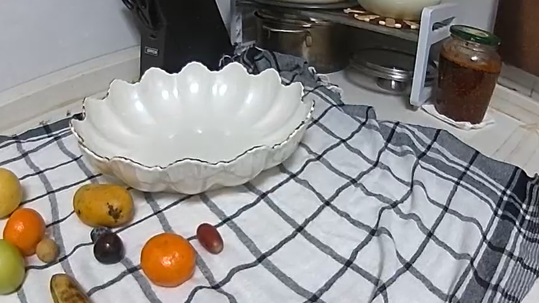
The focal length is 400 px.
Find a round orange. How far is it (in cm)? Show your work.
Pixel: (167, 256)
Edge pixels: (140, 259), (195, 259)
Span in pixels = 195 − 140 = 55 px
Real span ≈ 4.5 cm
Depth = focal length × real span / span in pixels = 400 × 4.5 / 55 = 32.7 cm
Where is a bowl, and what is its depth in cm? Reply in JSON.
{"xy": [192, 131], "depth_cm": 53.2}
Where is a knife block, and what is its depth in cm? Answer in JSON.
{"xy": [188, 31], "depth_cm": 62.7}
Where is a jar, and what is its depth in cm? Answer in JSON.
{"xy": [470, 60], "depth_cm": 50.5}
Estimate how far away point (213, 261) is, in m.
0.35
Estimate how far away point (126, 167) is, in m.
0.36
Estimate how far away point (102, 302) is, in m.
0.31
